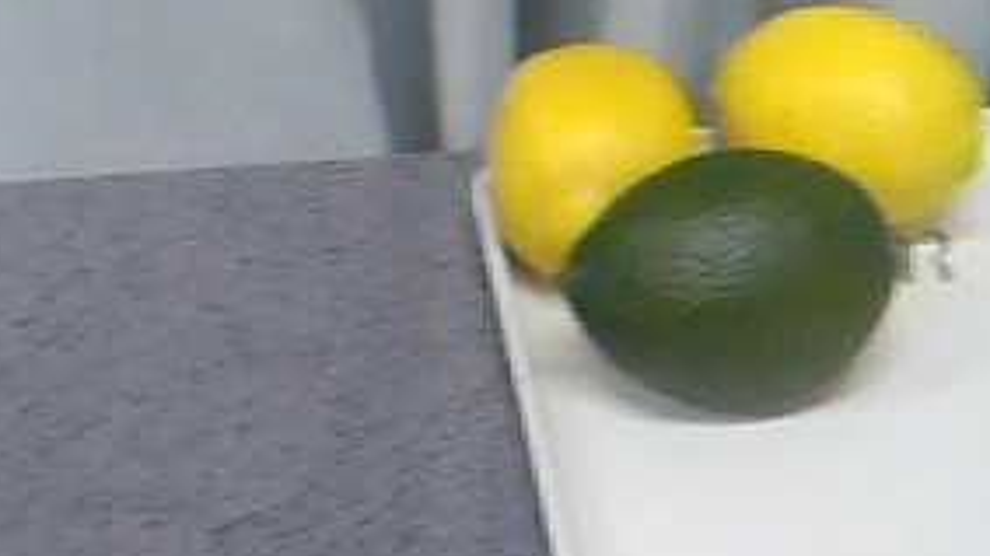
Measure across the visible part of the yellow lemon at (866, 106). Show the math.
True size ~ 8.0 cm
Edge pixels: (740, 42), (976, 162)
Size in the image = sqrt((976 - 740)**2 + (162 - 42)**2) = 265 px
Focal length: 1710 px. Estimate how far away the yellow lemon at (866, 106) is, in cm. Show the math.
Depth = focal length * true size / size in the image = 1710 * 8.0 / 265 = 51.6 cm
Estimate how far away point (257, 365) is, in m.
0.474
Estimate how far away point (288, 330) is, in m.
0.489
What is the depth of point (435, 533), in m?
0.416
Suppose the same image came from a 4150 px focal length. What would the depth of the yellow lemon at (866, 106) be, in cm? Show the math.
Depth = focal length * true size / size in the image = 4150 * 8.0 / 265 = 125.3 cm
